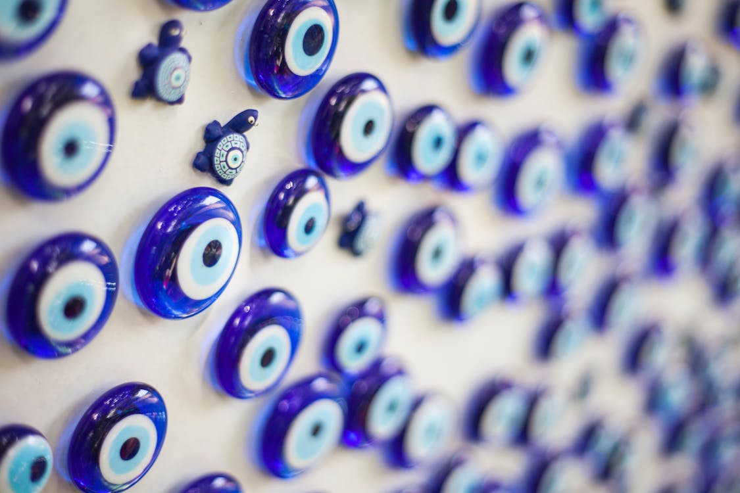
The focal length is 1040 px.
Looking at the picture, what's the actual width of the turtle-shaped ceramic charm located at (164, 66), in millimeters? 19 mm or so.
how long is the turtle-shaped ceramic charm located at (164, 66) actually, not in the image
In millimeters, please. It measures roughly 29 mm.
Need the blue glass bead located at (187, 254)'s length. In millimeters, please. Estimated 51 mm.
Can you measure the turtle-shaped ceramic charm located at (164, 66) to the blue glass bead located at (187, 254), in millimeters? It comes to 69 mm.
